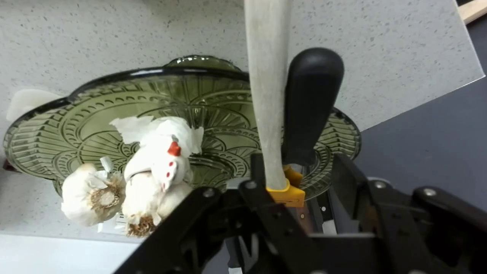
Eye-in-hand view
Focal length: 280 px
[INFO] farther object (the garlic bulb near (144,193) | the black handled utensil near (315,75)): The garlic bulb.
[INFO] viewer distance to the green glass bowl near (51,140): 214mm.
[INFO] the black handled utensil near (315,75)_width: 28mm.
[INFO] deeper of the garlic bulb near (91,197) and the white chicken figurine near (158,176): The garlic bulb.
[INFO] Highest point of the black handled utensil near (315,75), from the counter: 141mm.
